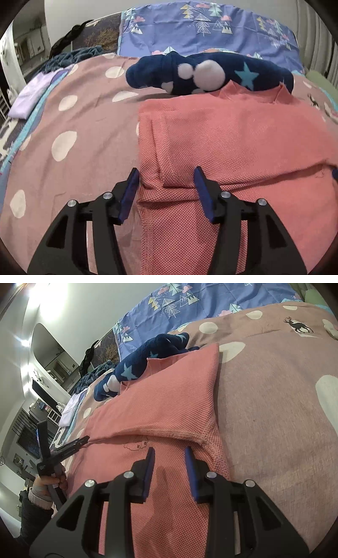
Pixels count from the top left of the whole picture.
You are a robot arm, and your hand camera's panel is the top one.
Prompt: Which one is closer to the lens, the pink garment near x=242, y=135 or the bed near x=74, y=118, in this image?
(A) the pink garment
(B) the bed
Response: (A) the pink garment

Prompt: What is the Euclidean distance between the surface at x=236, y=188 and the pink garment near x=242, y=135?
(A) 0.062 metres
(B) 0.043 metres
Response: (A) 0.062 metres

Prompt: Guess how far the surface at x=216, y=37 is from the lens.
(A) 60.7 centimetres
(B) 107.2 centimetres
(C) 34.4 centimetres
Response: (A) 60.7 centimetres

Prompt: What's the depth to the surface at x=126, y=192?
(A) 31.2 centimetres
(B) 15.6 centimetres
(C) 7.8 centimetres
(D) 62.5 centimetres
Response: (C) 7.8 centimetres

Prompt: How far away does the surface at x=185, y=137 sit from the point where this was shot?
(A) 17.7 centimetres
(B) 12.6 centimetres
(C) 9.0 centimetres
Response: (B) 12.6 centimetres

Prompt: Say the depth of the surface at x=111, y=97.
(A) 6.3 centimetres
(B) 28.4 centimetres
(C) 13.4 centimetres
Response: (B) 28.4 centimetres

